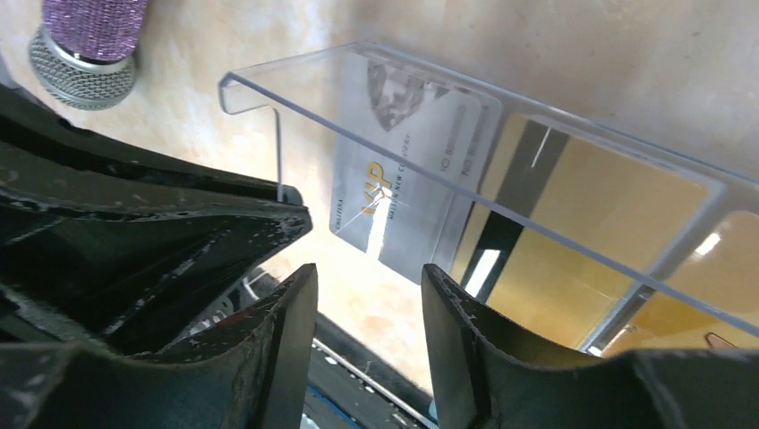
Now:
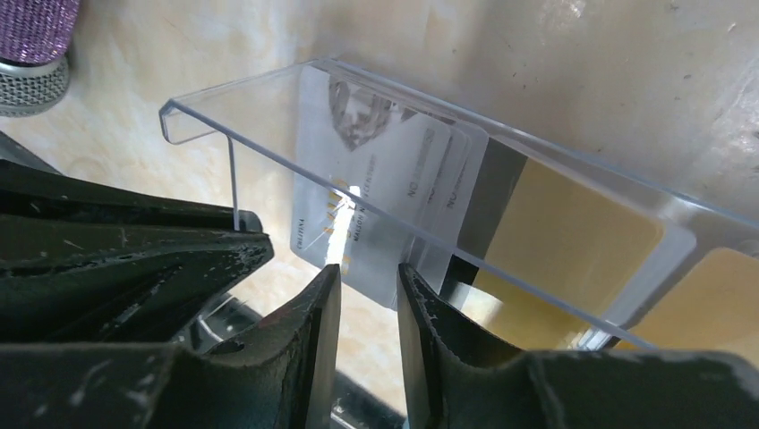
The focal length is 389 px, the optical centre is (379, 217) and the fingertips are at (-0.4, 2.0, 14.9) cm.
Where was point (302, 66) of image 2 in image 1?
[341, 50]
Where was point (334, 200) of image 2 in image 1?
[371, 180]
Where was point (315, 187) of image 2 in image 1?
[353, 167]
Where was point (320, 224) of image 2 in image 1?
[358, 204]
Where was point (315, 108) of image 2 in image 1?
[354, 91]
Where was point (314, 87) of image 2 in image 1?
[353, 71]
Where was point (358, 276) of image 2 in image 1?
[393, 252]
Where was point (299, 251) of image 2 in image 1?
[336, 231]
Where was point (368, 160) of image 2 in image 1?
[403, 139]
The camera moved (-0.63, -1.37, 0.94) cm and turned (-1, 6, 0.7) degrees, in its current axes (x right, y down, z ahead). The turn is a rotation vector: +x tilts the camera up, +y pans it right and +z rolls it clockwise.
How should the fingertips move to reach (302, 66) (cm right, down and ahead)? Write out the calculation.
Match in image 1: (341, 50)
Lens distortion: small
Without the rotation = (341, 50) rotated by (1, -6, -0.7) degrees = (297, 40)
Parallax in y = 40 - 66 = -26 px
Pixels from centre = 40 - 217 = -177 px
Depth = (focal length * move down - pixels from centre * move ahead) / parallax = (389 * (-1.37) - (-177) * 0.94) / (-26) = (-532.93 - (-166.38)) / (-26) = -366.55 / (-26) = 14.1 cm
Right of the camera = (x - centre x) * depth / focal length = (302 - 379) * 14.1 / 389 = -2.8 cm
Down from the camera = (y - centre y) * depth / focal length = (66 - 217) * 14.1 / 389 = -5.5 cm
From the fingertips = (right, down, depth) - fingertips = (-2.8, -5.5, 14.1) - (-0.4, 2.0, 14.9) = (-2.4, -7.5, -0.8) cm
If I closed now, would that point be between the fingertips? no
